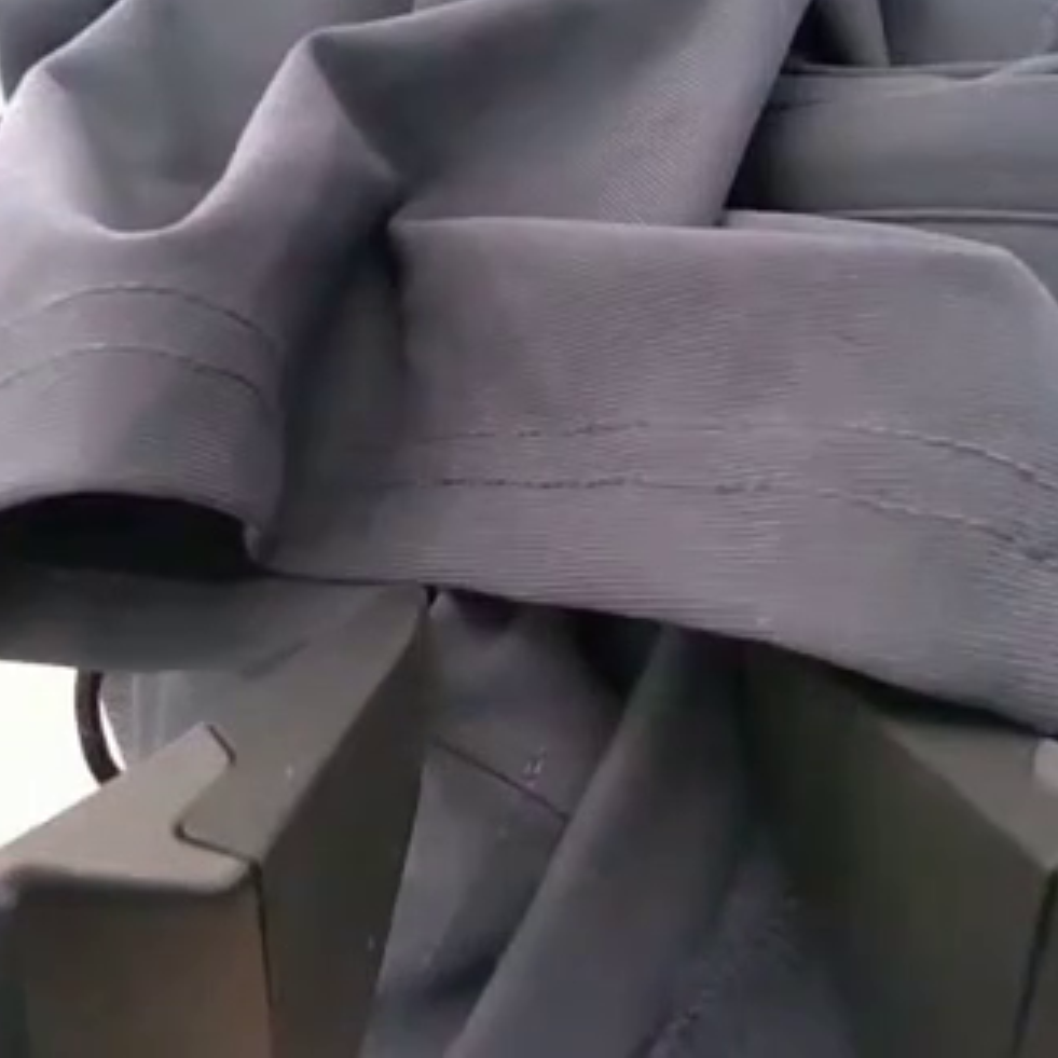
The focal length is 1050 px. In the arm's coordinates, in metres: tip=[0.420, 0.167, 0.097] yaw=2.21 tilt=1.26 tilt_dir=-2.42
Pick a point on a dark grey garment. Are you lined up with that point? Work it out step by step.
Dark grey garment: pixel (574, 700)
Spot straight below the gripper: (594, 658)
Gap right in the picture ~ -0.002 m
Gap up in the picture ~ -0.009 m
Picture right, in the arm's axes = (cos(yaw), sin(yaw)) = (cos(2.21), sin(2.21)) = (-0.597, 0.803)
Picture up, in the arm's axes = (-sin(yaw), cos(yaw)) = (-0.803, -0.597)
Move = gap right * picture right + gap up * picture up = -0.002 * (-0.597, 0.803) + (-0.009) * (-0.803, -0.597) = (0.008, 0.004) m
Goal = tip + move = (0.420, 0.167) + (0.008, 0.004) = (0.428, 0.171) m
Length of the move = sqrt(0.008**2 + 0.004**2) = 0.009 m
Lined up (within 0.02 m)? 0.009 < 0.02, so yes
